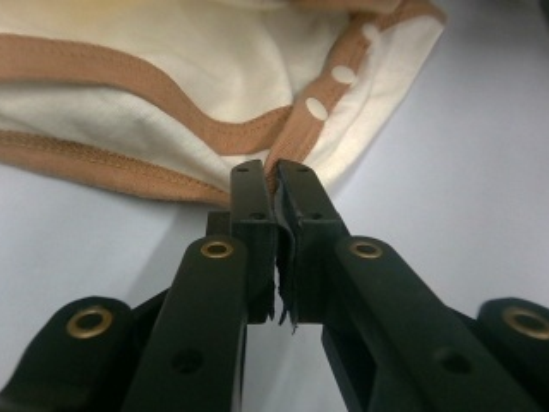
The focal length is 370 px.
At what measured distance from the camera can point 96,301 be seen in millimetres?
59

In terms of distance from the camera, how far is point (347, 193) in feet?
0.43

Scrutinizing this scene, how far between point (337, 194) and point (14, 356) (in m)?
0.10

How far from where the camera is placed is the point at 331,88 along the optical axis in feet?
0.44

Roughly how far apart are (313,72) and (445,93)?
0.214ft

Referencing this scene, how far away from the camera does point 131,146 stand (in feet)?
0.31

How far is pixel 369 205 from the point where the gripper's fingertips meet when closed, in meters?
0.04

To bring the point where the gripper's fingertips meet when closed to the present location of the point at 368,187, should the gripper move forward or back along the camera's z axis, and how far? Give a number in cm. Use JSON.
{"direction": "forward", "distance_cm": 2.5}

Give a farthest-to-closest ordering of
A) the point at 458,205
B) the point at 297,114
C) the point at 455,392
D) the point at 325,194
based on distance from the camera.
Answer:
1. the point at 458,205
2. the point at 297,114
3. the point at 325,194
4. the point at 455,392

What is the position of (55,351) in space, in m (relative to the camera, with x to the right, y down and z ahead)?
(-0.031, 0.021, 0.050)

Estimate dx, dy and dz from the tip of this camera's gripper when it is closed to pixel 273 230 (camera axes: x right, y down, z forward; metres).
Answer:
(0.000, 0.003, -0.031)

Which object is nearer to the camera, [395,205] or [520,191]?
[395,205]

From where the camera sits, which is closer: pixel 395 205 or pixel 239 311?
pixel 239 311

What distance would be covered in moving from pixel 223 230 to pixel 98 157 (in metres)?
0.04

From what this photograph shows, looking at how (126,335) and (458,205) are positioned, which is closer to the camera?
(126,335)

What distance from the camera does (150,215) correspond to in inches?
3.92

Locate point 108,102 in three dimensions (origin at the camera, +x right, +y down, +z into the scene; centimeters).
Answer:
(-4.1, -2.6, 8.9)

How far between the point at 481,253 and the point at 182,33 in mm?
132

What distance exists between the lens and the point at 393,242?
0.13 m

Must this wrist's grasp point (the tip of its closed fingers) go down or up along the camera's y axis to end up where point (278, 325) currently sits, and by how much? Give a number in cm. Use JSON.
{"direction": "down", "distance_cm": 3.3}

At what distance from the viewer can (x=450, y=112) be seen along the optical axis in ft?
0.54

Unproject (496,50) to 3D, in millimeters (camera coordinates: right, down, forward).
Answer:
(106, -74, 187)

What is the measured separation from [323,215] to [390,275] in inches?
0.77

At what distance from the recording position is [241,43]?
0.418 ft

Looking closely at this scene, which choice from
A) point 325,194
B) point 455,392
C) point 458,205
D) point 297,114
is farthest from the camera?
point 458,205

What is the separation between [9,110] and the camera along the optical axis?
87 mm
